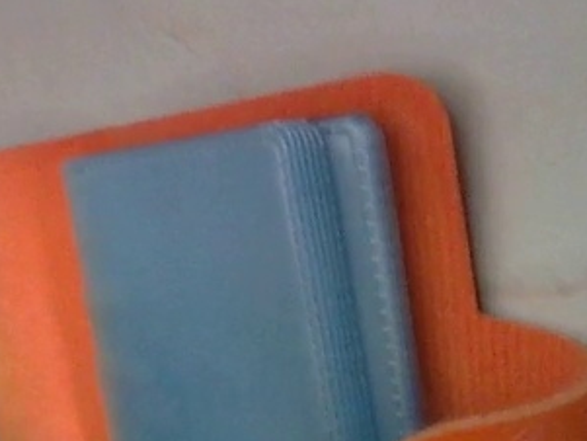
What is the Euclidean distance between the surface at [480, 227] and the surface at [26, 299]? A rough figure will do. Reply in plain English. approx 11 centimeters
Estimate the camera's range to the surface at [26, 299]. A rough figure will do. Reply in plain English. It's roughly 17 centimeters from the lens.
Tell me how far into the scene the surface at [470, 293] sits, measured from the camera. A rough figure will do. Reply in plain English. Around 9 centimeters.
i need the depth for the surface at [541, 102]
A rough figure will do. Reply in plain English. Roughly 9 centimeters from the viewpoint.
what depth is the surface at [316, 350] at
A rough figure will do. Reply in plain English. Its depth is about 9 centimeters.
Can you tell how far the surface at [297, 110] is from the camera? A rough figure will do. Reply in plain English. Somewhere near 11 centimeters.
